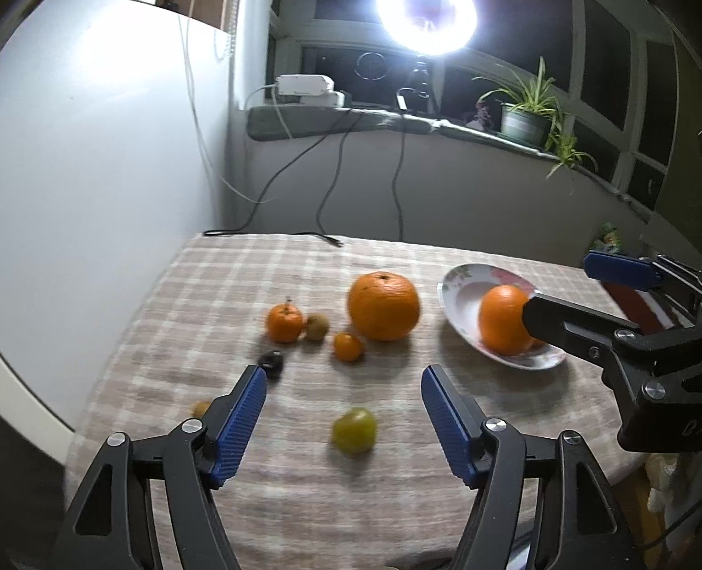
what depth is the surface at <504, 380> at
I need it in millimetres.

Around 242 mm.

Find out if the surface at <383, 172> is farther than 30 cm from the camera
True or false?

true

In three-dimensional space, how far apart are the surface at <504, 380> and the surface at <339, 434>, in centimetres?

Roughly 17.5 cm.

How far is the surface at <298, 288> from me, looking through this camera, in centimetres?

33.4 cm, roughly.

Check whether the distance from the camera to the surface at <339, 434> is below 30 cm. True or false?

true

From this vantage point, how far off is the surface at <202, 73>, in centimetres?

35.0 cm from the camera.

